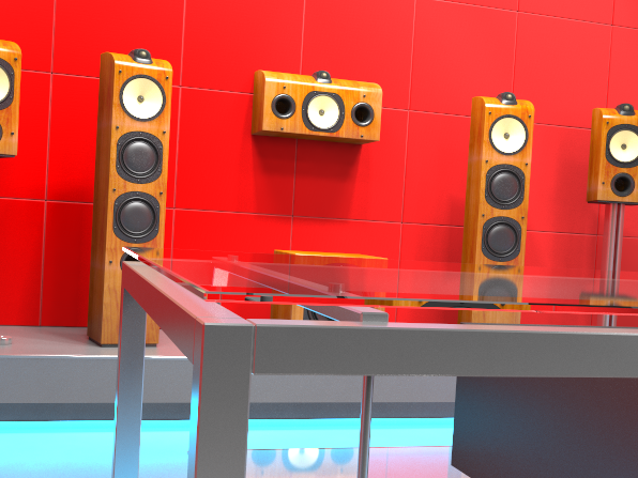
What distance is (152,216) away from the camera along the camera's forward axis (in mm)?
3390

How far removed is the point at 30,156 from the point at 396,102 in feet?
5.07

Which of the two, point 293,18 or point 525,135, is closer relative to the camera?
point 525,135

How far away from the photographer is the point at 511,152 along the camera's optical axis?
400cm

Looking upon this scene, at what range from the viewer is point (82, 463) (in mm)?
2737

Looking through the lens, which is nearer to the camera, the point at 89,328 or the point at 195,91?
the point at 89,328

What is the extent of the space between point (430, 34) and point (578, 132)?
2.81 feet

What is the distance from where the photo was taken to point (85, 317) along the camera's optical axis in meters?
3.87

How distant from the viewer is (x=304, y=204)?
13.4ft

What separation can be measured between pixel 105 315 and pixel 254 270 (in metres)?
2.76

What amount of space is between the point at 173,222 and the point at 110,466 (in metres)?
1.43

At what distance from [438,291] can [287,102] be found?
3.35 meters

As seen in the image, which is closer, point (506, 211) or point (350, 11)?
point (506, 211)

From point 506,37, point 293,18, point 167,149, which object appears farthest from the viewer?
point 506,37

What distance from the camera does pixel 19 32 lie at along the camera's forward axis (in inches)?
148

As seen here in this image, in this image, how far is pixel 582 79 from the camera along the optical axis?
4.43 meters

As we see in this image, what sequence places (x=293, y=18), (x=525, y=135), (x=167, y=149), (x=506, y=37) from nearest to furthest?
(x=167, y=149) < (x=525, y=135) < (x=293, y=18) < (x=506, y=37)

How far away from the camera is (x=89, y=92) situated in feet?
12.6

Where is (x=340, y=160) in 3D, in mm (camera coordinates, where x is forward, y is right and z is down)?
(4130, 96, -338)

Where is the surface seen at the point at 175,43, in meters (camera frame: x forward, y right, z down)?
(3.93, -0.58, -0.80)

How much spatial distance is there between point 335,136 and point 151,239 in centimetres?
92

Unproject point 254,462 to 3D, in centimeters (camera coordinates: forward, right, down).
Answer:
(96, -7, 23)

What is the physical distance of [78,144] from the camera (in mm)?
3842
